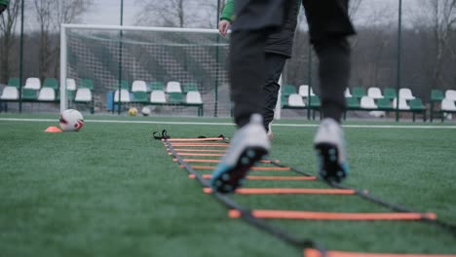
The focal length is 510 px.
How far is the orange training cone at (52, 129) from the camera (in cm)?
530.5
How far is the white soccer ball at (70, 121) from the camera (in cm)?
528.9
